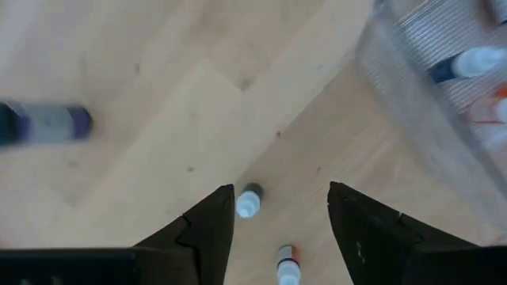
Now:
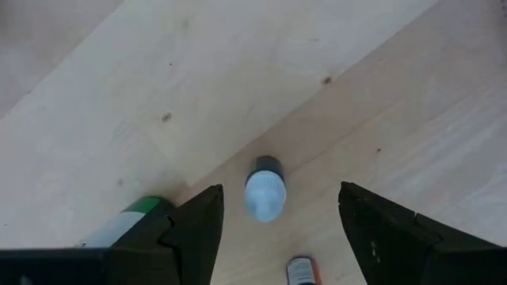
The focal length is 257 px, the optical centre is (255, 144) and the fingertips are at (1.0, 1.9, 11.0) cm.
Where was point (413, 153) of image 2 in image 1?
[342, 167]
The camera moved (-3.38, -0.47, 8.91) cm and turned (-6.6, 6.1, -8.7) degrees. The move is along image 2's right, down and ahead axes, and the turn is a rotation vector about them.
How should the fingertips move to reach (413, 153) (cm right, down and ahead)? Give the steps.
In image 1: (342, 167)
Lens distortion: small
Without the rotation = (342, 167) rotated by (6.6, -6.1, 8.7) degrees = (310, 148)
Shift in x = 310 − 413 = -103 px
Pixels from centre = 310 − 255 = 55 px
Depth = (focal length × move right − pixels from centre × move ahead) ÷ shift = (257 × (-3.38) − 55 × 8.91) ÷ (-103) = (-868.66 − 490.05) ÷ (-103) = -1358.71 ÷ (-103) = 13.2 cm
Right of the camera = (x − centre x) × depth ÷ focal length = (413 − 255) × 13.2 ÷ 257 = 8.1 cm
Down from the camera = (y − centre y) × depth ÷ focal length = (153 − 144) × 13.2 ÷ 257 = 0.5 cm
From the fingertips = (right, down, depth) − fingertips = (8.1, 0.5, 13.2) − (1.0, 1.9, 11.0) = (7.1, -1.4, 2.2) cm
Between the fingers? no
